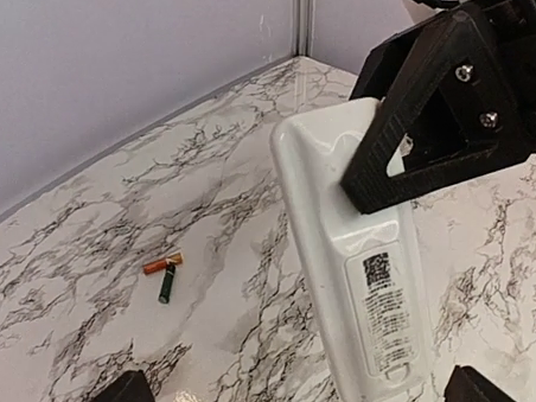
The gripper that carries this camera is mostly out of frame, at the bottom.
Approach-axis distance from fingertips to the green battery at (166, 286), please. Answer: 24.2 cm
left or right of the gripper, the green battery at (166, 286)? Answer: left
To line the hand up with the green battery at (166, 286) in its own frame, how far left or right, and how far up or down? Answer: left: 13.0 cm, down: 15.8 cm
